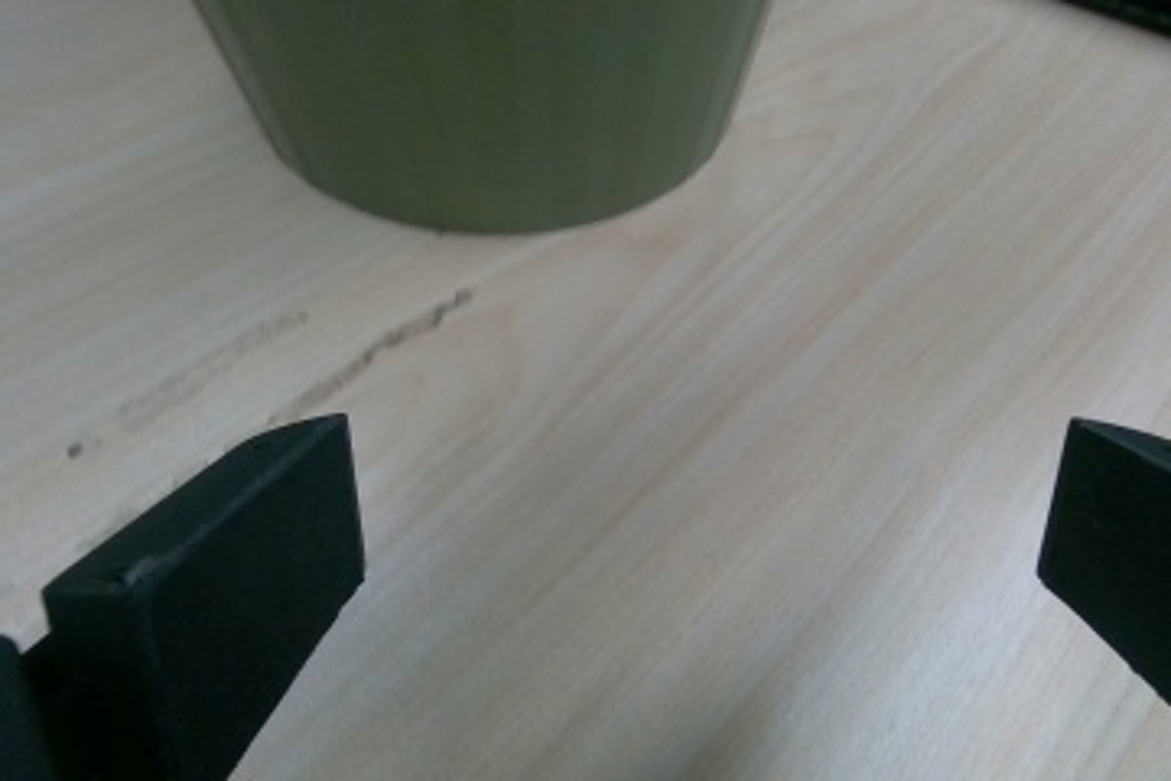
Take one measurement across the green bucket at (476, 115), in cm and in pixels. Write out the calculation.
True size: about 13.4 cm
Edges: (258, 115), (730, 115)
Apparent size = 730 - 258 = 472 px
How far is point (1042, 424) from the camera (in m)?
0.187
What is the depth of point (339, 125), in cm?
17.6
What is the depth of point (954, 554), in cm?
16.6
